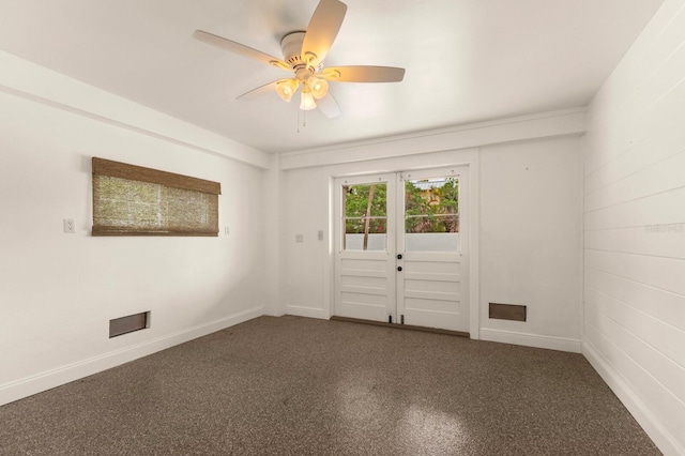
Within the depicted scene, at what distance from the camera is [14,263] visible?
241 centimetres

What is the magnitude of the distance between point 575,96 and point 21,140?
4641 millimetres

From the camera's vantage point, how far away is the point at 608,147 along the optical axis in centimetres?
267

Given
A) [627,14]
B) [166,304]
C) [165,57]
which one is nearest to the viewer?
[627,14]

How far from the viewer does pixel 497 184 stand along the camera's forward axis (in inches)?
147

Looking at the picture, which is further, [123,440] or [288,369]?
[288,369]

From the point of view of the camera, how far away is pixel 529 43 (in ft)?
7.06

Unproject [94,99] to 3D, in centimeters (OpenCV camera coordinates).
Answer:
(-212, -110, 278)

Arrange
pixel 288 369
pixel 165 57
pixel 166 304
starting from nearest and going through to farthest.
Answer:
pixel 165 57
pixel 288 369
pixel 166 304

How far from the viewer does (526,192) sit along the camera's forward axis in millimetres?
3605

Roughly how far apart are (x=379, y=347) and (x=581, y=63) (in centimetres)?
307

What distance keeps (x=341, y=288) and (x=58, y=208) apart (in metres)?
3.28

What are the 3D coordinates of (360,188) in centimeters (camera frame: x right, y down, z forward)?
(26, -56, 469)

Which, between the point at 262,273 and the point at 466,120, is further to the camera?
the point at 262,273

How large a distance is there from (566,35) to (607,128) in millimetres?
1055

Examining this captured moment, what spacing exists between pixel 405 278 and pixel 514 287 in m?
1.28

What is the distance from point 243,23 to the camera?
1941 mm

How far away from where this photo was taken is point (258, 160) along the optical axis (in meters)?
4.73

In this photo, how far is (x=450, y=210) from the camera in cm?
410

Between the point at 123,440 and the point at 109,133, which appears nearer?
the point at 123,440

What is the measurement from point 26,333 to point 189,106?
2.31 meters

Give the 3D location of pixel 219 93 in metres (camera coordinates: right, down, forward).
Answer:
(-1.09, -1.20, 2.89)

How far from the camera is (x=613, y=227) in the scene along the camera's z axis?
2.55 meters
